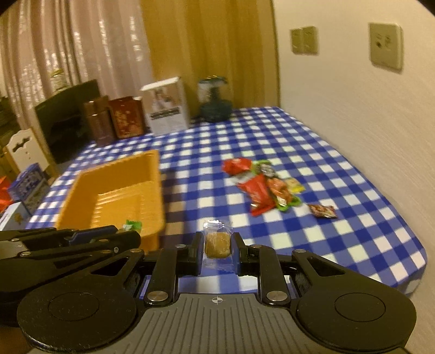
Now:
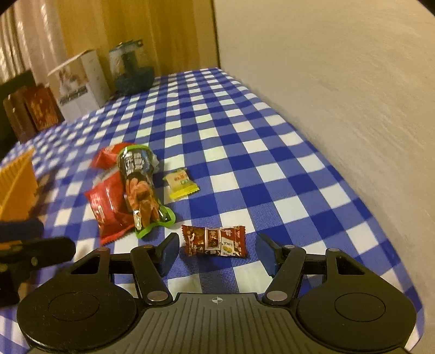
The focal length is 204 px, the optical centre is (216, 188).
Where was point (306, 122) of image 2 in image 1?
[353, 156]
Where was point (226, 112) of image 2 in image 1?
[301, 146]
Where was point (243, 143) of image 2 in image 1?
[319, 166]
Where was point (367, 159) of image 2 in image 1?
[387, 175]
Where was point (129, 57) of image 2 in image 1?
[216, 91]
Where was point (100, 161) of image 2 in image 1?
[228, 168]
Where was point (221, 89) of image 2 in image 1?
[291, 128]
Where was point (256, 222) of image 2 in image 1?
[337, 205]
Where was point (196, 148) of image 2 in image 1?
[292, 167]
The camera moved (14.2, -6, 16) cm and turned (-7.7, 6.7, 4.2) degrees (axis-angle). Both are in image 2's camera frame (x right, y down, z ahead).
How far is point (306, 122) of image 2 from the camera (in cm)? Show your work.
In image 1: (353, 156)
Lens distortion: too large to triangulate
Estimated depth ≈ 26.4 cm
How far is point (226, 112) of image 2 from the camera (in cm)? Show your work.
In image 1: (301, 146)
Lens distortion: too large to triangulate
Estimated depth ≈ 35.0 cm
